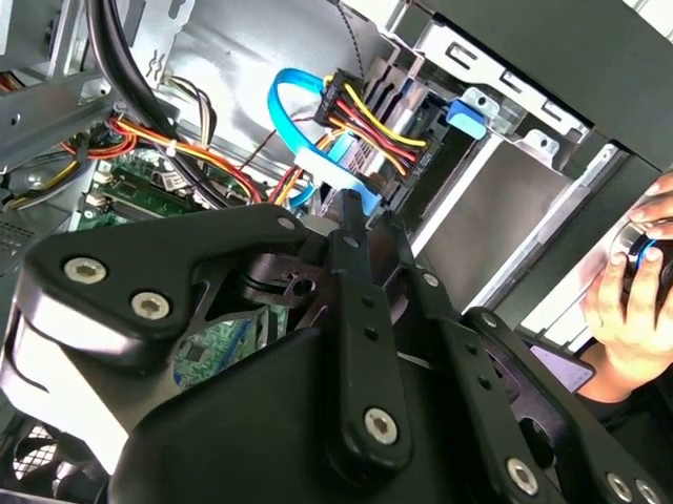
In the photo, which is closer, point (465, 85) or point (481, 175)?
point (465, 85)

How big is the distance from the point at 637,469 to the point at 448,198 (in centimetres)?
13.2

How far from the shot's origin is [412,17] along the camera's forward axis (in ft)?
0.471

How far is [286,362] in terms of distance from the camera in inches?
3.08

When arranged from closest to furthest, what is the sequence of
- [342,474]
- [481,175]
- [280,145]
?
[342,474] → [481,175] → [280,145]

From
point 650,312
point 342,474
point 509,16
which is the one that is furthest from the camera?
point 650,312

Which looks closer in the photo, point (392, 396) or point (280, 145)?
point (392, 396)

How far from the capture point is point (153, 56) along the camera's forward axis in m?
0.240

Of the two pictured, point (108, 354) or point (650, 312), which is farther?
point (650, 312)

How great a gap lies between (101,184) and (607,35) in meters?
0.311

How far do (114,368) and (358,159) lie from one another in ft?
0.582

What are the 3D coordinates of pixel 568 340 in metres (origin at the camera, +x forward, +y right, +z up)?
(0.462, 0.261, -0.102)

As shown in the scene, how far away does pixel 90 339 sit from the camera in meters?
0.064

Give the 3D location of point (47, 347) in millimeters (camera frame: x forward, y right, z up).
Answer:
(67, -47, -16)

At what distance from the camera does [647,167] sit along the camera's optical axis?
17.2 centimetres

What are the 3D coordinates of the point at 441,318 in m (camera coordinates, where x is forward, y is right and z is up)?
(0.108, 0.027, -0.018)

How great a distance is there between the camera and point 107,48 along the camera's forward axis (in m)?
0.179

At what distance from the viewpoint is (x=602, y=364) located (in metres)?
0.486

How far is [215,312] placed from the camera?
107mm

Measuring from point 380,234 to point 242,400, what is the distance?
0.097 m

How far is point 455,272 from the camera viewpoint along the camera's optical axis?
27.9cm

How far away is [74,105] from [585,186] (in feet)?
0.877

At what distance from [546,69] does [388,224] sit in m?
0.080
